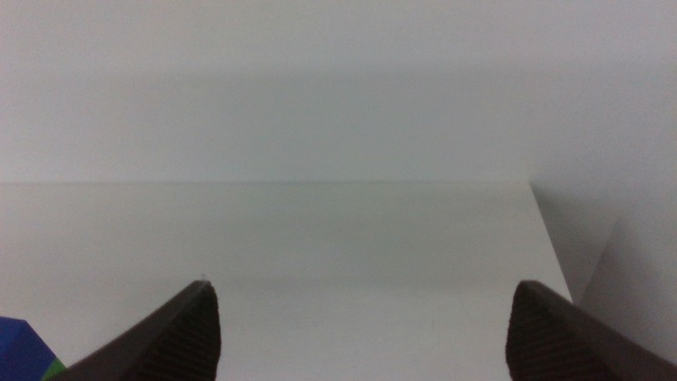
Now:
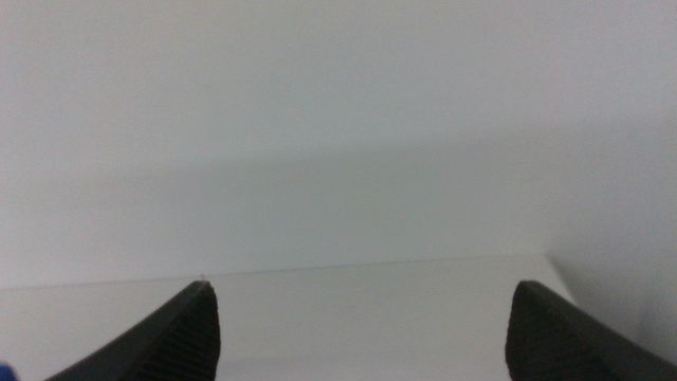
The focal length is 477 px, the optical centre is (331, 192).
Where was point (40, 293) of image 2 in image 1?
[31, 190]
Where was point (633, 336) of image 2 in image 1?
[595, 253]
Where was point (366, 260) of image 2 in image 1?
[355, 177]
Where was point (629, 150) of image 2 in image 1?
[632, 90]
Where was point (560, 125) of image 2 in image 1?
[568, 59]
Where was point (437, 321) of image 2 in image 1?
[419, 245]
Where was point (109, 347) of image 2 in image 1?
on the gripper
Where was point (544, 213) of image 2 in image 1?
[535, 143]
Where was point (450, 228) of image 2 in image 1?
[441, 152]
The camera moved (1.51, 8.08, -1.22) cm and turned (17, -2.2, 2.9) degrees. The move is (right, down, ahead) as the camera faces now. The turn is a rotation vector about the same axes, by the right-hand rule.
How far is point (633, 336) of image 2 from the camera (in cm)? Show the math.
In image 1: (595, 253)
Lens distortion: small
Corrected for the turn = (595, 253) rotated by (-17, 2.2, -2.9) degrees = (650, 395)
Disparity in y = 395 − 336 = 59 px
Pixels from centre = 395 − 192 = 203 px
Depth = (focal length × move down − pixels from centre × move ahead) / disparity = (477 × 8.08 − 203 × (-1.22)) / 59 = (3854.16 − (-247.66)) / 59 = 4101.82 / 59 = 69.5 cm
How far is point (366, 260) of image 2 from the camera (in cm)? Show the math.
In image 1: (355, 177)
Lens distortion: small
Corrected for the turn = (355, 177) rotated by (-17, 2.2, -2.9) degrees = (378, 320)
Disparity in y = 320 − 260 = 60 px
Pixels from centre = 320 − 192 = 128 px
Depth = (focal length × move down − pixels from centre × move ahead) / disparity = (477 × 8.08 − 128 × (-1.22)) / 60 = (3854.16 − (-156.16)) / 60 = 4010.32 / 60 = 66.8 cm
